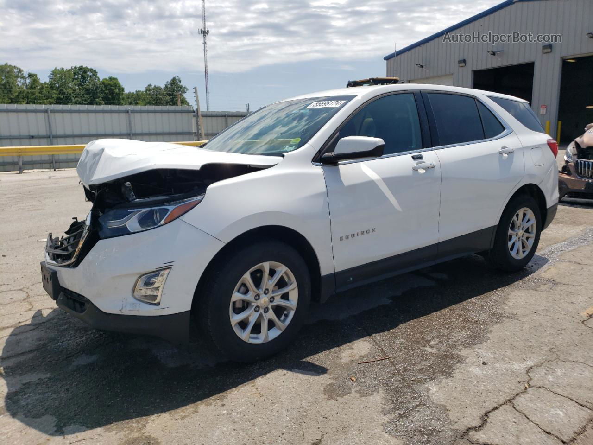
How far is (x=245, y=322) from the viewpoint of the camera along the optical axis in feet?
10.2

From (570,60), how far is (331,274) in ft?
83.0

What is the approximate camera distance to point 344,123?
11.6ft

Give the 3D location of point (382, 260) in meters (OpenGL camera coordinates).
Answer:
(0.65, -0.28, -3.67)

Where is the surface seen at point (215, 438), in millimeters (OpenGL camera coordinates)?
(-405, -1075, -2439)

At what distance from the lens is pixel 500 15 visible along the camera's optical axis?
72.1 ft

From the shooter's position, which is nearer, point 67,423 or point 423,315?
point 67,423

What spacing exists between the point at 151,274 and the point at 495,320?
262 centimetres

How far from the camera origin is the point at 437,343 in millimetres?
3430

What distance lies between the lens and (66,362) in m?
3.25

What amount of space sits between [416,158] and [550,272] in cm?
219

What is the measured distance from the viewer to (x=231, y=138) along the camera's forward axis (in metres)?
4.21

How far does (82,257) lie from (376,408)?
6.26ft

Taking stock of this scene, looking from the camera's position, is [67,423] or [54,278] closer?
[67,423]

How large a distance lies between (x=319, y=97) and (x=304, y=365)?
2.14 m

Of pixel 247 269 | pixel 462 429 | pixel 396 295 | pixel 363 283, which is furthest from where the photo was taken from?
pixel 396 295

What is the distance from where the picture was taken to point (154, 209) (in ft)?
9.35

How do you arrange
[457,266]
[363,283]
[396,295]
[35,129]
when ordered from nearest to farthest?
[363,283] → [396,295] → [457,266] → [35,129]

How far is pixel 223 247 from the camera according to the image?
2.95m

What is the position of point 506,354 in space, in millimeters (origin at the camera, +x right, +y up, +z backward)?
(1392, -873, -3244)

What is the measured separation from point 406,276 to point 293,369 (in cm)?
217

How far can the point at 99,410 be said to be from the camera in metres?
2.70

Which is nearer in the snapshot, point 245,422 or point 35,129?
point 245,422
